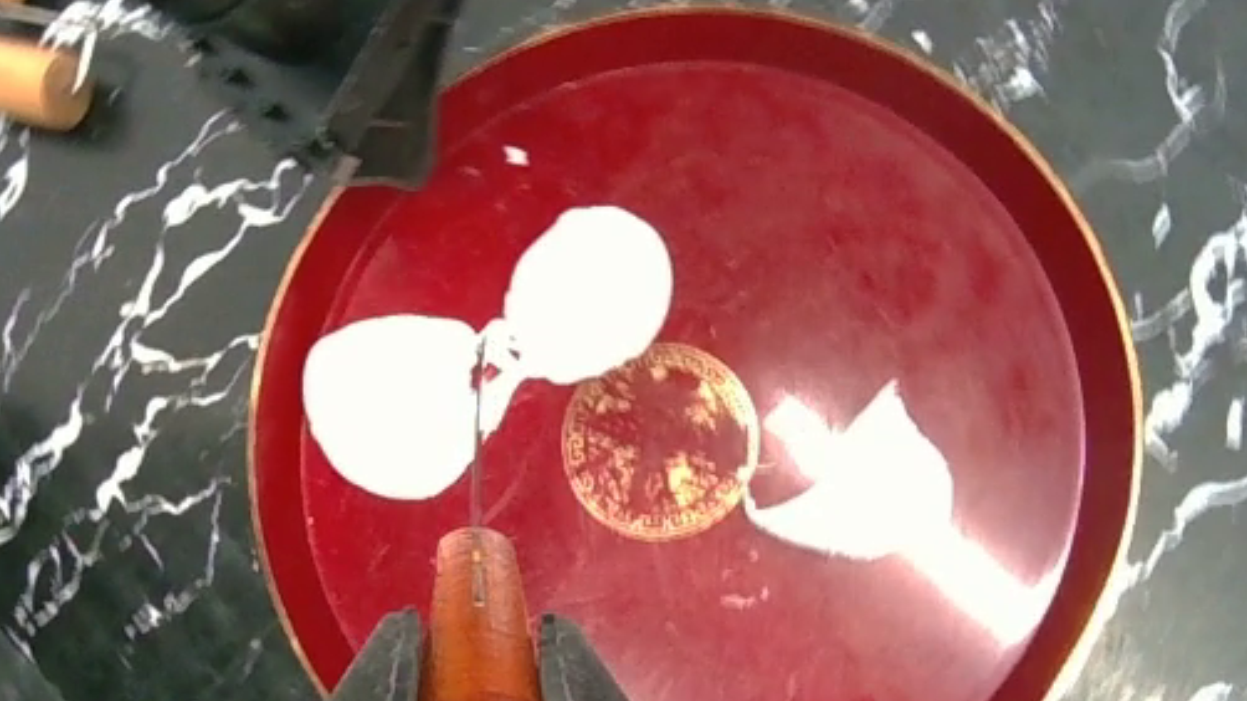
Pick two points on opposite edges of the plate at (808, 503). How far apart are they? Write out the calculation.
Actual span ≈ 30.0 cm
Edge pixels: (287, 274), (1131, 511)
Span in the image = √((1131 − 287)² + (511 − 274)²) = 877 px
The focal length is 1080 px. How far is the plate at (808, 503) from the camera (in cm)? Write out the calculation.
Distance = focal length × actual span / span in the image = 1080 × 30.0 / 877 = 36.9 cm
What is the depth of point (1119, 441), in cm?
33.5
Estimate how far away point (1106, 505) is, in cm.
33.9
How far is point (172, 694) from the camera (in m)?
0.436
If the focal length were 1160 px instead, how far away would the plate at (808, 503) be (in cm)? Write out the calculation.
Distance = focal length × actual span / span in the image = 1160 × 30.0 / 877 = 39.7 cm
